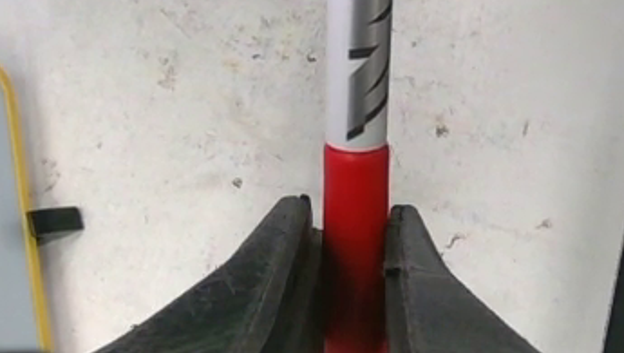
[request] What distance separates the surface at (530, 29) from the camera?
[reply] 0.399 meters
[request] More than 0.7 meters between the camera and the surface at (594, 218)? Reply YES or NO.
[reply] NO
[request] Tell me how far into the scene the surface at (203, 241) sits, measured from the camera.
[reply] 0.409 meters
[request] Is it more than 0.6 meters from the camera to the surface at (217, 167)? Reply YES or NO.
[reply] NO
